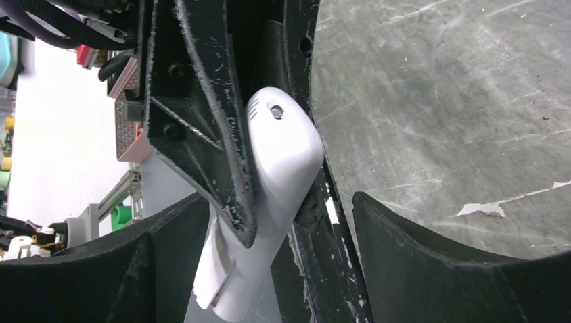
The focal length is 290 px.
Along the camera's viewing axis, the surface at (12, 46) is 2.33 m out.
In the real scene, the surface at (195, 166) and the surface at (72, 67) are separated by 2.99 m, point to point.
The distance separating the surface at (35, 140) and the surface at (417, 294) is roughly 2.77 m.
